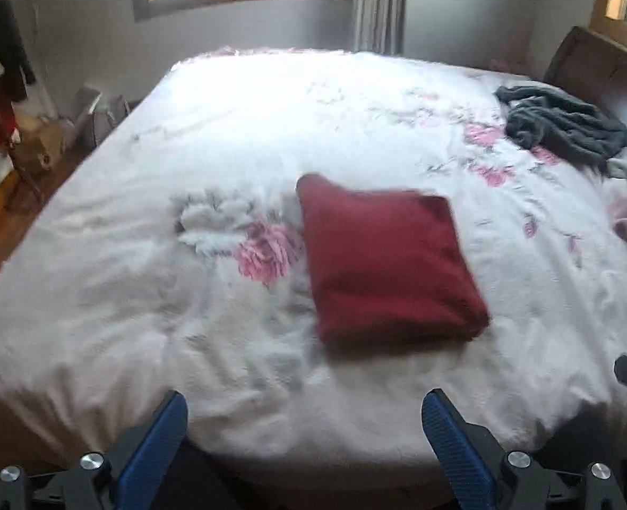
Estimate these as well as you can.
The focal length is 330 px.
Prompt: Pixel x=243, y=211: less than 900 millimetres from camera?
Response: Yes

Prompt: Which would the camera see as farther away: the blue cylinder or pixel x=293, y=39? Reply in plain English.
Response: I don't see a blue cylinder.

Prompt: Find the folded red garment. Give the pixel, then the depth in millimeters.
Response: x=388, y=260, 473 millimetres

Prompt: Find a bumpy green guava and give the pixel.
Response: I can't answer that: there isn't a bumpy green guava in the photo.

